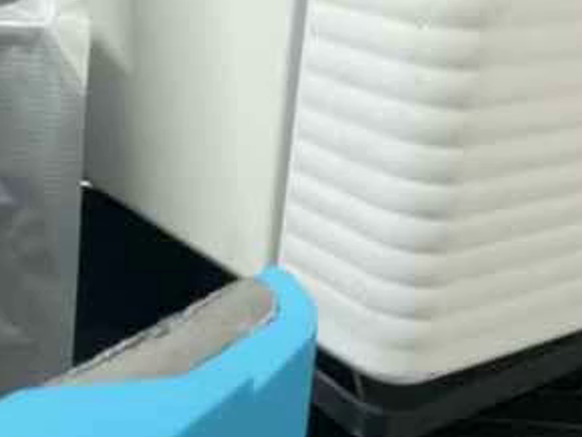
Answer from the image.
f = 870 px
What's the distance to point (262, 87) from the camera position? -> 199 millimetres
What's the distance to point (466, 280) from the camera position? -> 190 millimetres
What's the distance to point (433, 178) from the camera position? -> 176 millimetres
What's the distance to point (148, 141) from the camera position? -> 245 millimetres
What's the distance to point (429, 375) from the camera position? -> 197 millimetres
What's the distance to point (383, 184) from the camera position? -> 180 millimetres
